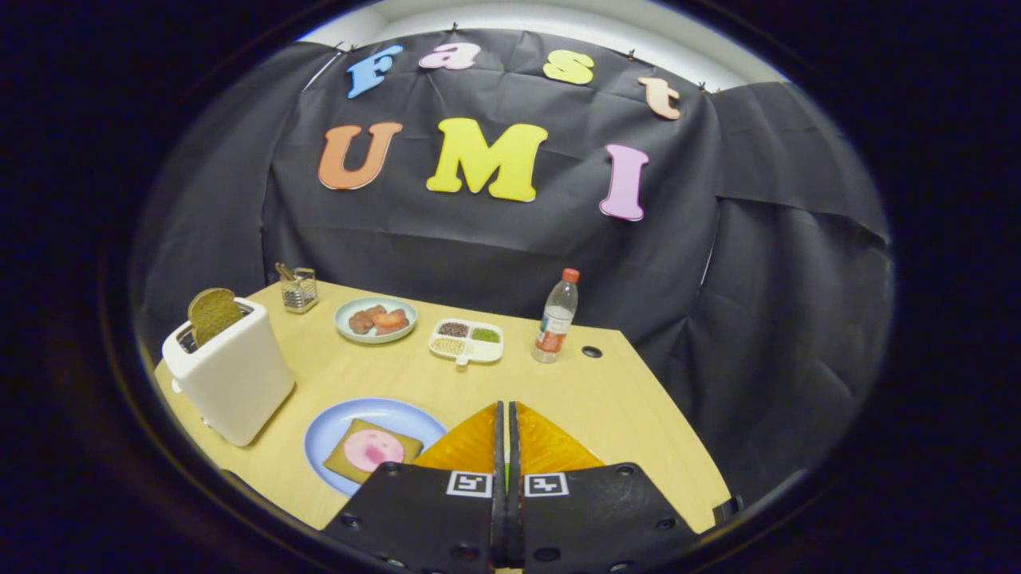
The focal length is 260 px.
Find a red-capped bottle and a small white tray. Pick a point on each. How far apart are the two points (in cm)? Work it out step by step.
Red-capped bottle: at (561, 304), depth: about 51.5 cm
Small white tray: at (480, 351), depth: about 51.7 cm
Difference in the image plane: about 20.1 cm
Depth difference = 51.7 - 51.5 = 0.2 cm
Straight-line distance = sqrt(difference in the image plane^2 + depth difference^2) = sqrt(20.1^2 + 0.2^2) = 20.1 cm
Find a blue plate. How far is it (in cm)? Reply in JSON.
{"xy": [388, 413], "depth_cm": 29.9}
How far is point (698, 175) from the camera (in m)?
0.69
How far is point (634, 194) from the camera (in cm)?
76.1
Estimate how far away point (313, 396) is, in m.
0.28
